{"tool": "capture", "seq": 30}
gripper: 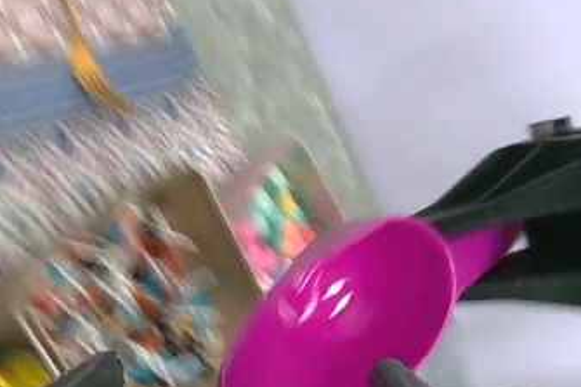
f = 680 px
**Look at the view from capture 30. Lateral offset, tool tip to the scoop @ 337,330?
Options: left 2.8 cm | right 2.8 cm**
right 2.8 cm

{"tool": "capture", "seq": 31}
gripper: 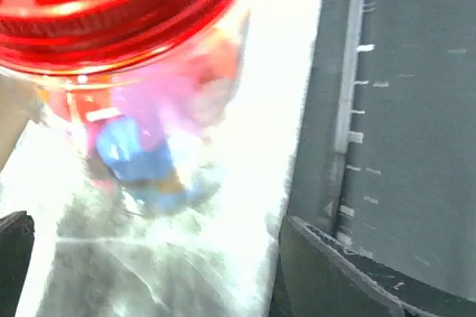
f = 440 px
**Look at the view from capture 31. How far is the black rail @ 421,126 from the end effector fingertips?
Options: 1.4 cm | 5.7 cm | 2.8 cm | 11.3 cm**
11.3 cm

